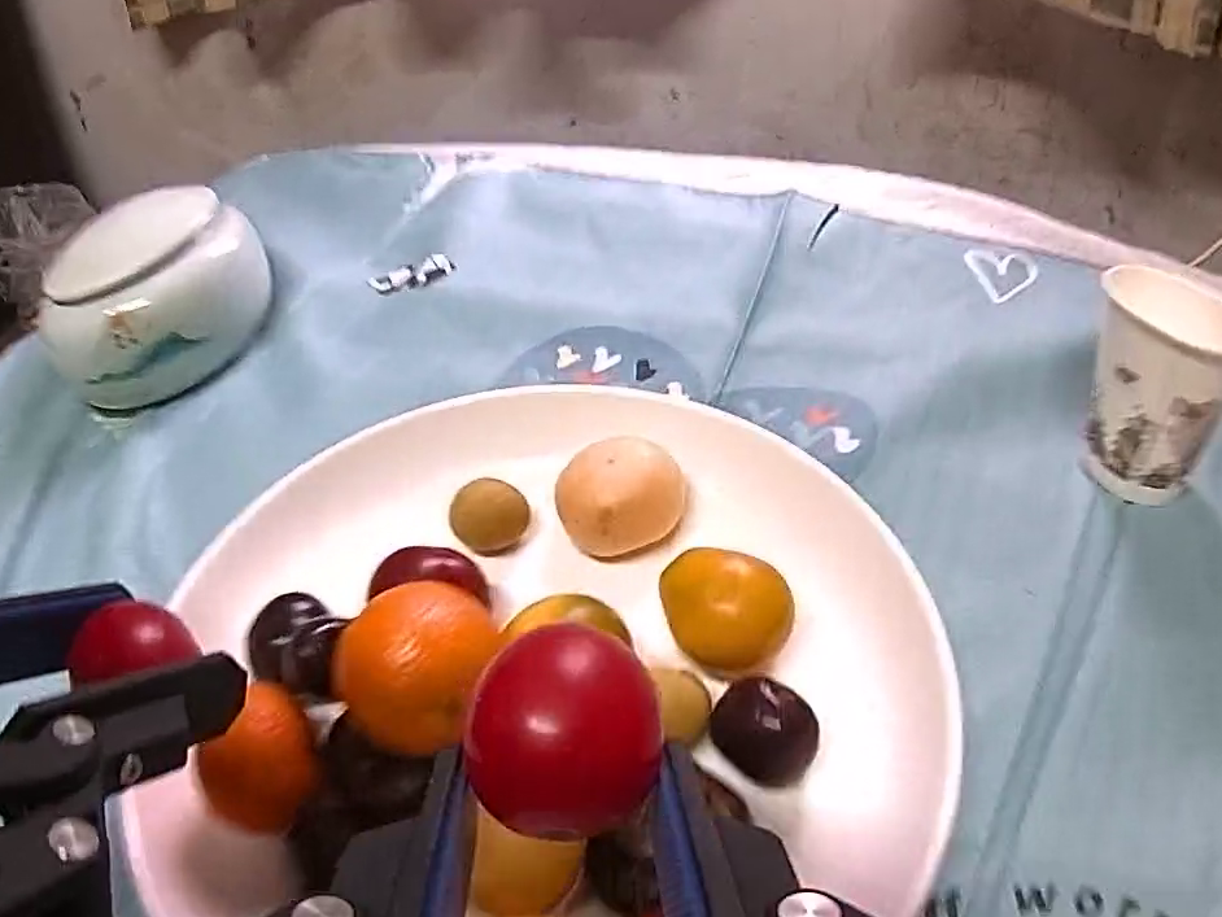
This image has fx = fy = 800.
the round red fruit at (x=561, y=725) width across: 2.8 cm.
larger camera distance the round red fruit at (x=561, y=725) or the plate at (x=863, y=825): The plate.
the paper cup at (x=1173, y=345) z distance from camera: 22.0 cm.
